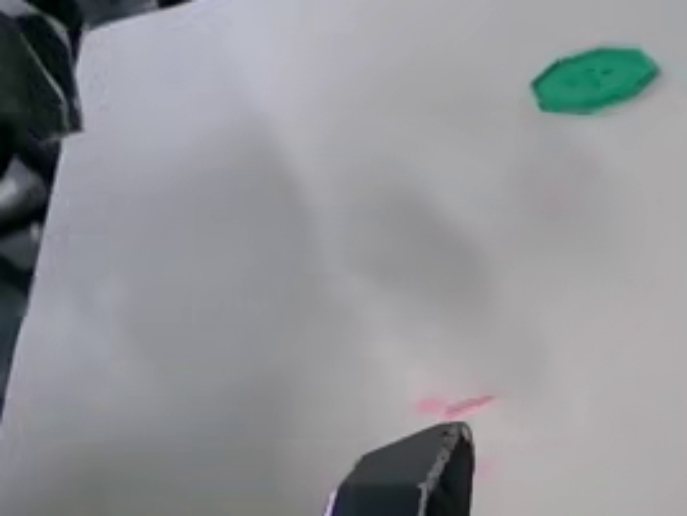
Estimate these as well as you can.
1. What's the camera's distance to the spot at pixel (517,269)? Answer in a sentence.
The camera depth at the spot at pixel (517,269) is 28.7 cm.
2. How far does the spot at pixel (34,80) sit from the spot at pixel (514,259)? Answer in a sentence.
The spot at pixel (34,80) lies at a distance from the spot at pixel (514,259) of about 13.9 cm.
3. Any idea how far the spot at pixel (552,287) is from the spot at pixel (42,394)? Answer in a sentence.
The Euclidean distance from the spot at pixel (552,287) to the spot at pixel (42,394) measures 16.3 cm.
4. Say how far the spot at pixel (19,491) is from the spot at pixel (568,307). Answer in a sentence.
The actual distance between the spot at pixel (19,491) and the spot at pixel (568,307) is close to 15.8 cm.
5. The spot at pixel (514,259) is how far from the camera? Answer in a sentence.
The spot at pixel (514,259) has a depth from the camera of 29.3 cm.
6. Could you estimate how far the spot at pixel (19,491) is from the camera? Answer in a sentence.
The z-distance from the camera to the spot at pixel (19,491) is 28.5 cm.
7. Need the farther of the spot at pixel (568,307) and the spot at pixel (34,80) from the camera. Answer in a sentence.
Of the spot at pixel (568,307) and the spot at pixel (34,80), the one farther from the camera is the spot at pixel (568,307).
